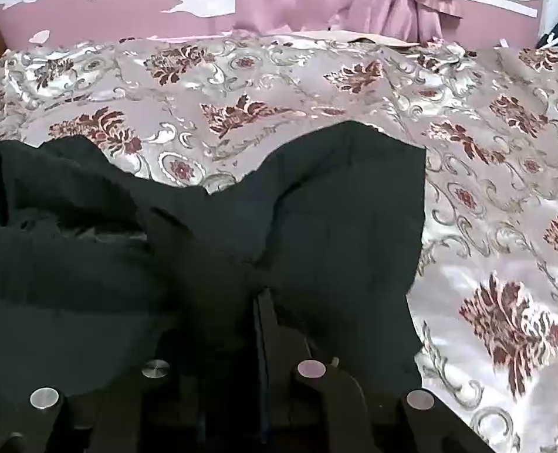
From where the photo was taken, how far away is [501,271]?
415 millimetres

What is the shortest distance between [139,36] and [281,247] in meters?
1.157

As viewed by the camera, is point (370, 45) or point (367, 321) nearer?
point (367, 321)

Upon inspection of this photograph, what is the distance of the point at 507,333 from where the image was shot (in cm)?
35.7

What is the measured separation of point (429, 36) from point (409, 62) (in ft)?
0.753

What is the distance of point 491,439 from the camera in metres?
0.259

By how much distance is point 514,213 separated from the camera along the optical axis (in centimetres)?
50.1

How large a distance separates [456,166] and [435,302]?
0.901 ft

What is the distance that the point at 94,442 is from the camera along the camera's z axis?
53 mm

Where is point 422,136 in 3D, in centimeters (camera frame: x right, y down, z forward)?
(25.8, -15.3, 59.0)

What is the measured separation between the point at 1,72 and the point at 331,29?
1.177m

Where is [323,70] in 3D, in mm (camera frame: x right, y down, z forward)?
(112, -366, 792)

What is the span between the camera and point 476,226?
444 millimetres

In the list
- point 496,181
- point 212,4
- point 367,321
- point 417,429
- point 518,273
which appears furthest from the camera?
point 212,4

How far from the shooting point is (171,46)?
873 mm

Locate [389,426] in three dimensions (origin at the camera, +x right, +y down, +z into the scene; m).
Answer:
(0.026, 0.044, 0.069)

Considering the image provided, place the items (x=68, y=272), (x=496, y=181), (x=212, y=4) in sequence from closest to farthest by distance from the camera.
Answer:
(x=68, y=272)
(x=496, y=181)
(x=212, y=4)

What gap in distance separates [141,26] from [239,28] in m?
0.362

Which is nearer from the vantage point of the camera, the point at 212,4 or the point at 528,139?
the point at 528,139

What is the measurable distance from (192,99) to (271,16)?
51.7 centimetres

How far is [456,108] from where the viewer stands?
28.04 inches

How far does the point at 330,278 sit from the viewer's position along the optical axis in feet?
0.906
